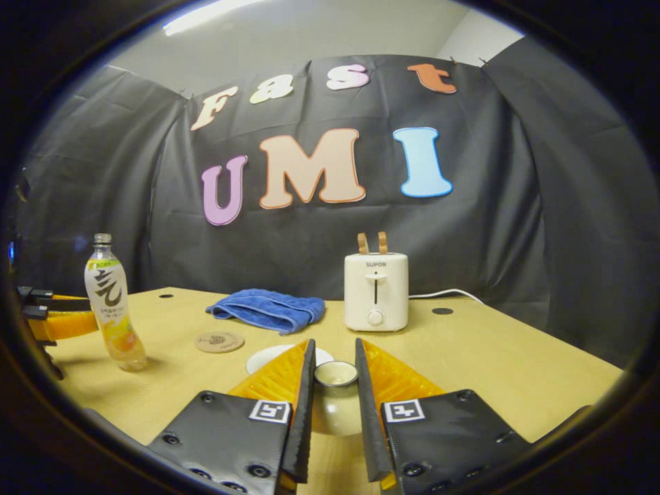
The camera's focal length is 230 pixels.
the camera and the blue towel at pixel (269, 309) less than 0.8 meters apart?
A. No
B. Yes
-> B. Yes
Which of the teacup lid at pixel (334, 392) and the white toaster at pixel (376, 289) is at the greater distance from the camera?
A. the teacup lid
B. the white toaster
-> B. the white toaster
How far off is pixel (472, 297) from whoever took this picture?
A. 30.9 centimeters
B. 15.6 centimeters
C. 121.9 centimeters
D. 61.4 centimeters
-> D. 61.4 centimeters
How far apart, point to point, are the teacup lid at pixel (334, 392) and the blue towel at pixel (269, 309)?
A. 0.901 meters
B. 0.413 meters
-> B. 0.413 meters
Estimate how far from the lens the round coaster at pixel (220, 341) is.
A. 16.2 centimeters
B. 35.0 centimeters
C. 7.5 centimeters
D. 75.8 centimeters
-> B. 35.0 centimeters
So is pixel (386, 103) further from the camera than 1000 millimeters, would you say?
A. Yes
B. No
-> B. No
